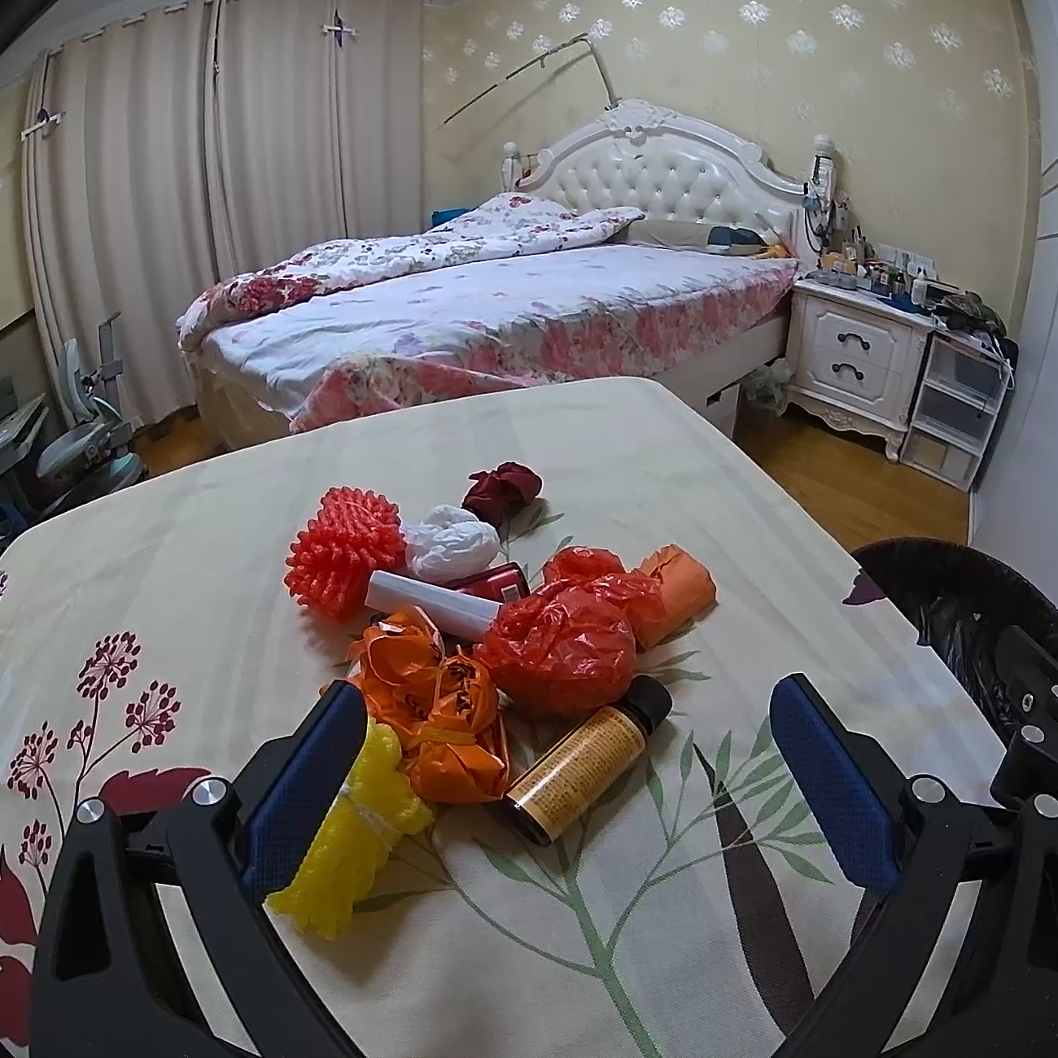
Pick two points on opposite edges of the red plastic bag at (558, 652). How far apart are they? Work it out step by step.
True size: about 4.5 cm
Opposite edges: (530, 596), (588, 711)
Apparent size = sqrt((588 - 530)^2 + (711 - 596)^2) = 129 px
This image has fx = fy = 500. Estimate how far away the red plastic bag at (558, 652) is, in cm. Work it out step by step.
Depth = focal length * true size / apparent size = 500 * 4.5 / 129 = 17.4 cm
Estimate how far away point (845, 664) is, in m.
0.194
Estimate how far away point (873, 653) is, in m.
0.197
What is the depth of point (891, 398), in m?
1.445
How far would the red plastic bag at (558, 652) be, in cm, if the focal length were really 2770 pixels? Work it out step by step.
Depth = focal length * true size / apparent size = 2770 * 4.5 / 129 = 96.6 cm
